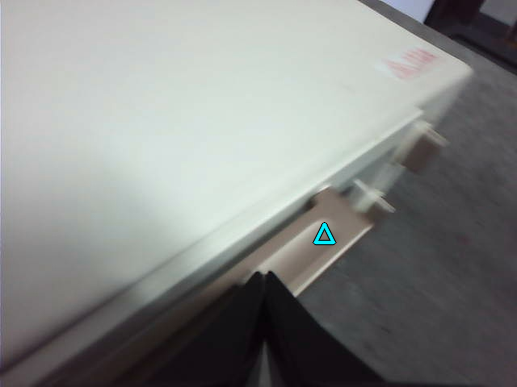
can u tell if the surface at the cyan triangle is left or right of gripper right
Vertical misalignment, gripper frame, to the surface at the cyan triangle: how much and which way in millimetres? up 6 millimeters
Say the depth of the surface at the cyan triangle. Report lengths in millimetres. 143 millimeters
